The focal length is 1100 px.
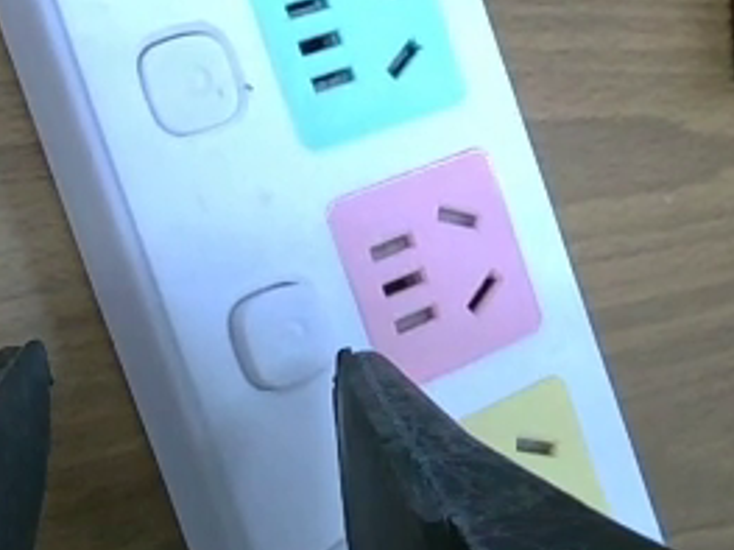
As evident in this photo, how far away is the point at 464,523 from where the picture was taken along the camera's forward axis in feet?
0.28

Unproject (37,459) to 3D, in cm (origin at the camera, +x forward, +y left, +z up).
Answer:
(14.1, 4.4, -2.5)

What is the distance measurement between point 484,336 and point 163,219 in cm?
6.0

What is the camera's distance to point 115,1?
16.1 centimetres

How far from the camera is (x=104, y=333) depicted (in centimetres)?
18.6

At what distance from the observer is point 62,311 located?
0.18 meters

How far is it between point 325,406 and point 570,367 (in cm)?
4.9

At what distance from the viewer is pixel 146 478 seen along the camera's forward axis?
0.19m

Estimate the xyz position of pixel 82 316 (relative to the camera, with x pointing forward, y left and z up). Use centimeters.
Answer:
(18.5, 4.9, -0.7)

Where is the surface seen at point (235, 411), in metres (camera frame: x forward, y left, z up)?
(0.166, 0.020, -0.021)

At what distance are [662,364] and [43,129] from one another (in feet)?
0.48

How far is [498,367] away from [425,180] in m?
0.03

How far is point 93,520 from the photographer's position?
0.18 meters

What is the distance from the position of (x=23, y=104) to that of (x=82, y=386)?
0.05 meters

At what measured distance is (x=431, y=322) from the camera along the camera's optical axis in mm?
184

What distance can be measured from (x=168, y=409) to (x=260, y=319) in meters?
0.02

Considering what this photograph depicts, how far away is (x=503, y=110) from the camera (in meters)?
0.20

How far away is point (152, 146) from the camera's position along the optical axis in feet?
0.53
